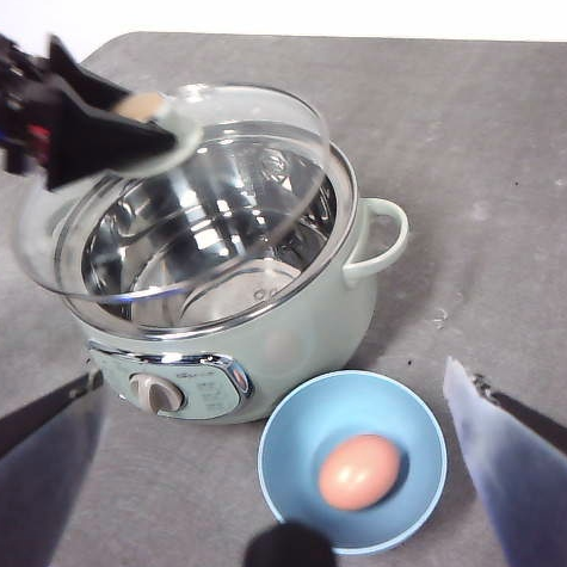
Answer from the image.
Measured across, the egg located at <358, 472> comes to 5.8 centimetres.
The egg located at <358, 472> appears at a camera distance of 35.4 centimetres.
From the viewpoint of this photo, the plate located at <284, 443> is 38.1 centimetres away.
